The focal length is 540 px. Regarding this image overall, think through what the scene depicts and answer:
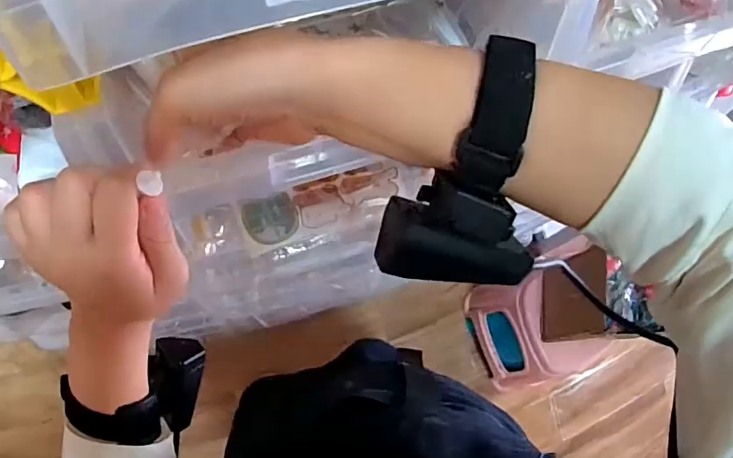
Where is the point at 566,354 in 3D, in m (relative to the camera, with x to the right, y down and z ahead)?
(0.482, 0.301, 1.202)

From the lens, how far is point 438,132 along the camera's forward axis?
0.223 meters

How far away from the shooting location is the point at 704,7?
0.383 meters

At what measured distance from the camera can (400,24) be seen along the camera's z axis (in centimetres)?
39.2

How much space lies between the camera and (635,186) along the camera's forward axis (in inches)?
7.95

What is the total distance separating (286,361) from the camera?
142.7cm

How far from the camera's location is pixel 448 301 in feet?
4.538

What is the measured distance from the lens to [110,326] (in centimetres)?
26.6

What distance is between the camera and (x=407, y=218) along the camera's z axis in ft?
0.754

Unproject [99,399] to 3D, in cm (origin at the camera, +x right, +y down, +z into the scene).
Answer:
(-15.2, 10.8, 28.6)

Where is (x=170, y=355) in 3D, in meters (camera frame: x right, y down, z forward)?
(-0.128, 0.089, 0.346)

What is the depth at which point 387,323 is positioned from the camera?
4.572ft
